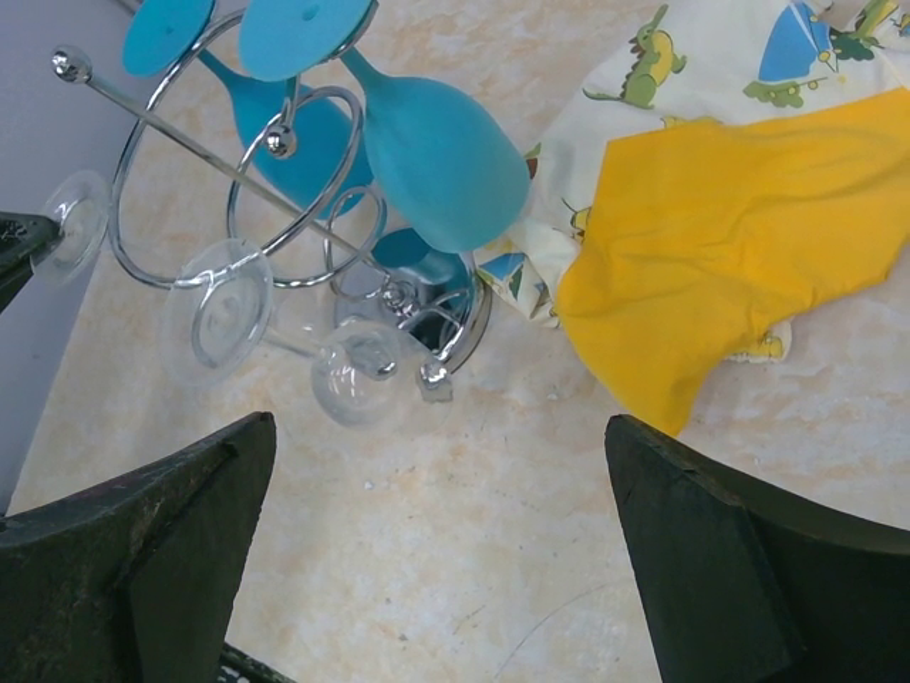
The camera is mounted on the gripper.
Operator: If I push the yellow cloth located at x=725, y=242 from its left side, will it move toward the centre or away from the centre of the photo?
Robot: away from the centre
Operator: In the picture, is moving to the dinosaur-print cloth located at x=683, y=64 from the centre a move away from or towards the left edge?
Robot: away from
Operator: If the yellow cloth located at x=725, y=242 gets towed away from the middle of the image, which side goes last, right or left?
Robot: left
